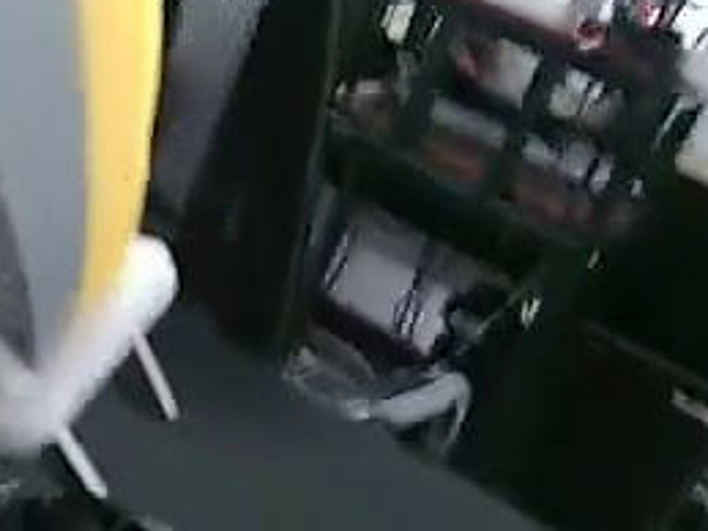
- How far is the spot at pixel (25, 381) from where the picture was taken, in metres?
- 0.111 m
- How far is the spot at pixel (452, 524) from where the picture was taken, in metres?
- 0.465 m
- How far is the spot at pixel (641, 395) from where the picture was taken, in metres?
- 1.877 m
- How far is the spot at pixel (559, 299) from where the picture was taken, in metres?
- 1.430 m
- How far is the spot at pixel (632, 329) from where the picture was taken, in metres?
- 1.920 m
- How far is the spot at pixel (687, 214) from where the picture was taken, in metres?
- 1.834 m
